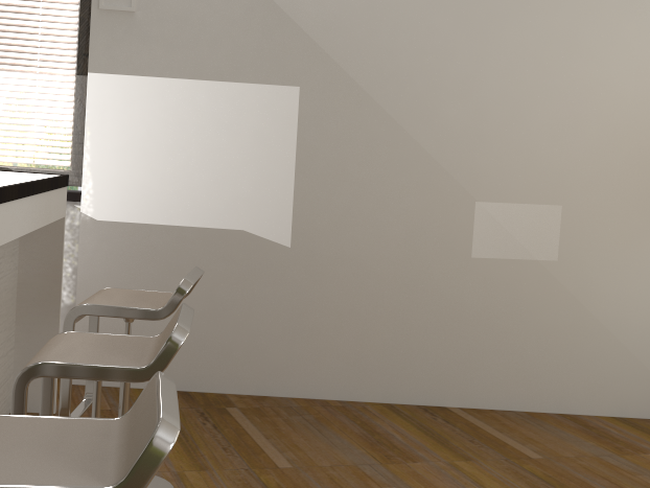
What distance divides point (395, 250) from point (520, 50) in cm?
123

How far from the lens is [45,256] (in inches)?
167

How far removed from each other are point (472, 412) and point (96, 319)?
230 centimetres

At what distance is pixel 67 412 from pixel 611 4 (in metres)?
3.49

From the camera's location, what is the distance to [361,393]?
502cm

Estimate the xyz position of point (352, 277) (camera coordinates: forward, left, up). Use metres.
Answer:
(4.95, -0.14, -0.18)

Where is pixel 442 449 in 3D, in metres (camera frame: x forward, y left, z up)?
(4.32, -0.54, -0.95)

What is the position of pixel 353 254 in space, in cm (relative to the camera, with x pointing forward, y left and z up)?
(494, -15, -6)

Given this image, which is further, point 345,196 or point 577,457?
point 345,196

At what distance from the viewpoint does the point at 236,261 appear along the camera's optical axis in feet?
16.0

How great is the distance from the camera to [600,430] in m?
4.90

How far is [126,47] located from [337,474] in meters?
2.39

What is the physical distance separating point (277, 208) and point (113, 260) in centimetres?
90

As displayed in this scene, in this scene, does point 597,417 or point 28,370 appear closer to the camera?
point 28,370

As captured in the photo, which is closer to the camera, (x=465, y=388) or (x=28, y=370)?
(x=28, y=370)

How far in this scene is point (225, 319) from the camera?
16.1ft

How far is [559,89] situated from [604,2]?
0.50m

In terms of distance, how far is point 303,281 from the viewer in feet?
16.2

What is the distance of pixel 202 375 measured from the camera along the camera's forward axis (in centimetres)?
492

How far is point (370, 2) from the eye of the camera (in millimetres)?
4809

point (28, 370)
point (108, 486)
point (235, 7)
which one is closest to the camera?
point (108, 486)

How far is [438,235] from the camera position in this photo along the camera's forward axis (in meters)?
4.98

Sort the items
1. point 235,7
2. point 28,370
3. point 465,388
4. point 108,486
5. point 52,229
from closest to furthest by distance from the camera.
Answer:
1. point 108,486
2. point 28,370
3. point 52,229
4. point 235,7
5. point 465,388
